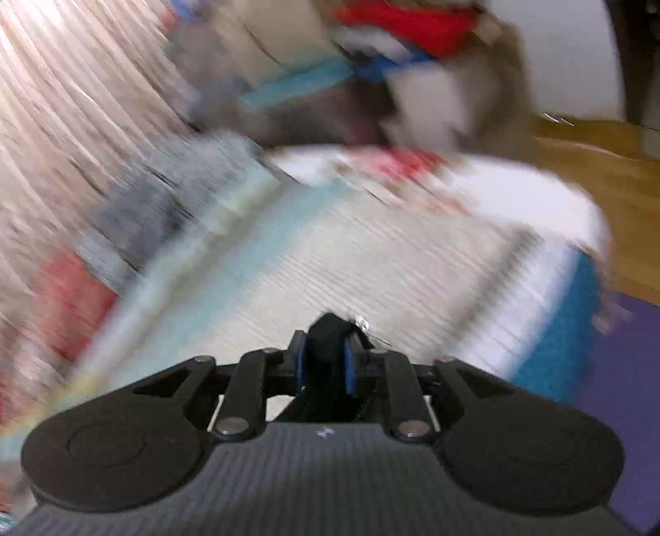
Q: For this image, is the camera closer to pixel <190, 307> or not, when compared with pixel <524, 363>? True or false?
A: False
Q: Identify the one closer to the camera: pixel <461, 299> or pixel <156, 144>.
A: Pixel <461, 299>
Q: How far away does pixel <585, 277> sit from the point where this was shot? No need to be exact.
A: 25 cm
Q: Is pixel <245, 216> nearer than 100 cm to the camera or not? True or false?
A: True
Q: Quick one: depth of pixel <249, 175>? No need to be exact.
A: 68 cm
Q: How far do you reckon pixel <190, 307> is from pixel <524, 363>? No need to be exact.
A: 53 cm
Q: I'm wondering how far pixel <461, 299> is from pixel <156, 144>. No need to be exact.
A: 129 cm
